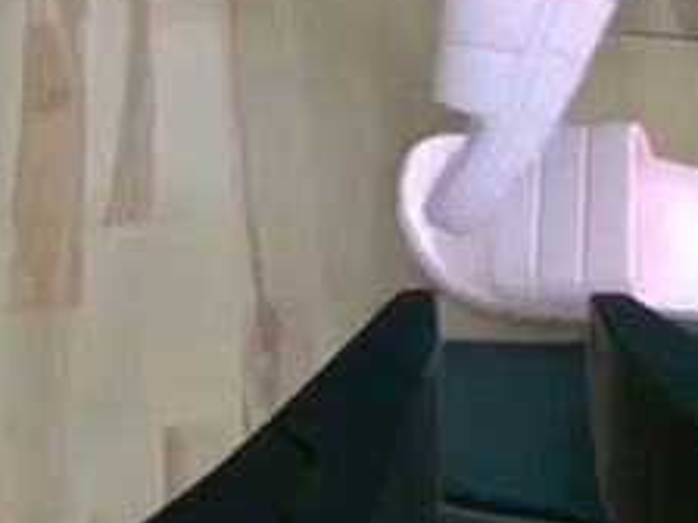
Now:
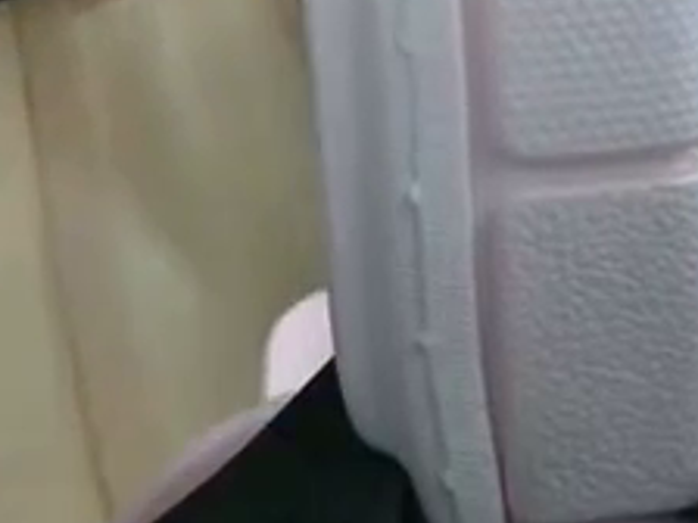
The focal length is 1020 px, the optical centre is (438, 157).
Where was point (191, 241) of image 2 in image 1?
[338, 89]
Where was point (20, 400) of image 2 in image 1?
[201, 166]
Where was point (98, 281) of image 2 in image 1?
[266, 101]
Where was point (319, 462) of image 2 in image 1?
on the gripper
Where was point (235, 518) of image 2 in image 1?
on the gripper
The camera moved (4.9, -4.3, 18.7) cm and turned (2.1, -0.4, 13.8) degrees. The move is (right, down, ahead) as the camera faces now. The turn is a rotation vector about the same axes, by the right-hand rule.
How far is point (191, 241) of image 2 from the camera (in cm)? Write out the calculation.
Same point in image 1: (338, 89)
Lens distortion: small
Without the rotation = (338, 89) rotated by (-2.1, 0.4, -13.8) degrees = (336, 151)
Disparity in x = 336 − 191 = 145 px
Pixels from centre = 336 − 438 = -102 px
Depth = (focal length × move right − pixels from centre × move ahead) ÷ disparity = (1020 × 4.9 − (-102) × 18.7) ÷ 145 = (4998 − (-1907.4)) ÷ 145 = 6905.4 ÷ 145 = 47.6 cm
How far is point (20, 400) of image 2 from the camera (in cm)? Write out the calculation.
Same point in image 1: (201, 166)
Lens distortion: small
Without the rotation = (201, 166) rotated by (-2.1, 0.4, -13.8) degrees = (221, 258)
Disparity in x = 221 − 20 = 201 px
Pixels from centre = 221 − 438 = -217 px
Depth = (focal length × move right − pixels from centre × move ahead) ÷ disparity = (1020 × 4.9 − (-217) × 18.7) ÷ 201 = (4998 − (-4057.9)) ÷ 201 = 9055.9 ÷ 201 = 45.1 cm
